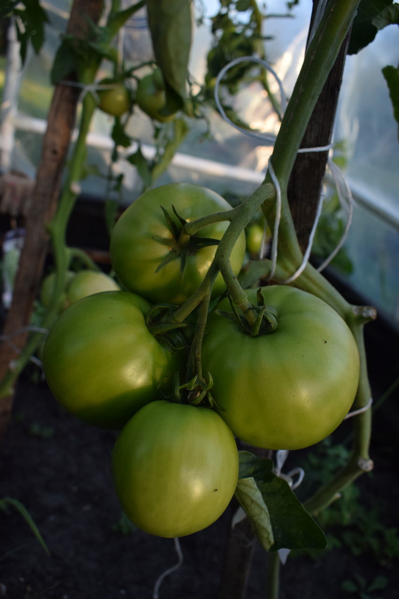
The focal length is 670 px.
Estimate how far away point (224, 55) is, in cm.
79.8
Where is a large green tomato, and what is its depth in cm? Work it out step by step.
Location: (284, 371)
Edges: (235, 434), (332, 309)
Size in pixels = sqrt((332 - 235)^2 + (434 - 309)^2) = 158 px
Physical size ≈ 7.9 cm
Distance from the camera = focal length * physical size / size in pixels = 670 * 7.9 / 158 = 33.5 cm
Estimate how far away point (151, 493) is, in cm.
31.7
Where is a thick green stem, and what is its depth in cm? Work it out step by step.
Location: (225, 250)
Edges: (182, 321), (267, 183)
Size in pixels = sqrt((267 - 182)^2 + (321 - 183)^2) = 162 px
Physical size ≈ 7.8 cm
Distance from the camera = focal length * physical size / size in pixels = 670 * 7.8 / 162 = 32.3 cm
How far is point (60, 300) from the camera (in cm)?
82.0
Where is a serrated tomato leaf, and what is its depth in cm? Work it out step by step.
Location: (280, 507)
Edges: (241, 451), (309, 547)
Size in pixels = sqrt((309 - 241)^2 + (547 - 451)^2) = 118 px
Physical size ≈ 6.6 cm
Distance from the camera = focal length * physical size / size in pixels = 670 * 6.6 / 118 = 37.5 cm
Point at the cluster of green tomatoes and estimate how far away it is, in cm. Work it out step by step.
Location: (237, 361)
Edges: (132, 205), (232, 494)
Size in pixels = sqrt((232 - 132)^2 + (494 - 205)^2) = 306 px
Physical size ≈ 15.6 cm
Distance from the camera = focal length * physical size / size in pixels = 670 * 15.6 / 306 = 34.2 cm
